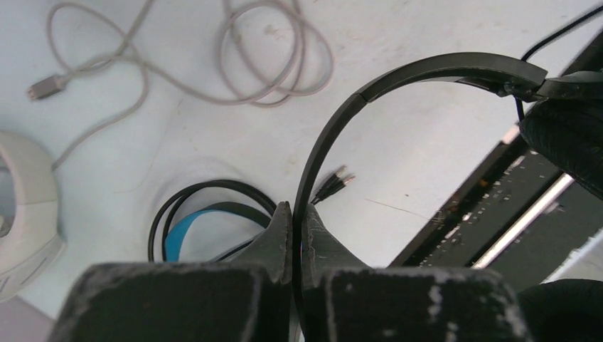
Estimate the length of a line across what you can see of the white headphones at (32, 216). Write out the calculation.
Actual size ≈ 16.4 cm
Edges: (32, 142), (32, 280)
Size in the image = 280 - 142 = 138 px
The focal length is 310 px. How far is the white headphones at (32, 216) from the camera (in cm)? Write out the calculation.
Depth = focal length * actual size / size in the image = 310 * 16.4 / 138 = 36.8 cm
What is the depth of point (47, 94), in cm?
35.8
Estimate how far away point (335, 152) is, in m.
0.343
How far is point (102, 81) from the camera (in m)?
0.353
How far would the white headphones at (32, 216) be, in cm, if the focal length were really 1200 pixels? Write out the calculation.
Depth = focal length * actual size / size in the image = 1200 * 16.4 / 138 = 142.6 cm
